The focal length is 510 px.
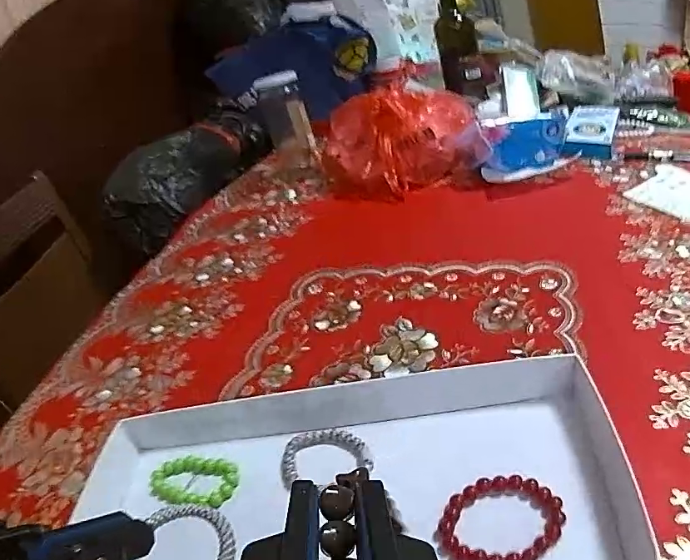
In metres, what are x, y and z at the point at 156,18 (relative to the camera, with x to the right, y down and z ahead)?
(-0.537, -0.801, 1.318)

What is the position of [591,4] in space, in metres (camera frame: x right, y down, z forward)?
(1.232, -1.449, 2.124)

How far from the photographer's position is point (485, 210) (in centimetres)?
58.4

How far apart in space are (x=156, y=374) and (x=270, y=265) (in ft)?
0.64

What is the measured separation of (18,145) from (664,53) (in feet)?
9.01

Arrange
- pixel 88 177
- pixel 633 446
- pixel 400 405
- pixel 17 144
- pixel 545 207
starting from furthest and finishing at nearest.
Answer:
pixel 88 177, pixel 17 144, pixel 545 207, pixel 400 405, pixel 633 446

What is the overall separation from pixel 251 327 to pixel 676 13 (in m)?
2.76

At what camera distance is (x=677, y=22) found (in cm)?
200.4

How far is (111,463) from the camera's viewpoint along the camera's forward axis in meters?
0.33

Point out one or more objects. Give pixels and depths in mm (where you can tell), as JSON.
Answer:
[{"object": "dark brown bead bracelet", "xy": [340, 538]}, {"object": "bottle", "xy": [454, 27], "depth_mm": 831}, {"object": "tray", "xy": [604, 434], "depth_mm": 257}]

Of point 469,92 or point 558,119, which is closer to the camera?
point 558,119

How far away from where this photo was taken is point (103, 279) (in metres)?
1.01

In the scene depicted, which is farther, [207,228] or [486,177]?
[207,228]

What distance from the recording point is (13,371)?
77.1 cm

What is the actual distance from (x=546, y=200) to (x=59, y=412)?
58.7cm

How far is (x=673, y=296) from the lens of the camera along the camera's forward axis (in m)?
0.38

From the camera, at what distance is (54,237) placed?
0.96 meters

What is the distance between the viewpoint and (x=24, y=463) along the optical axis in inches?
15.50
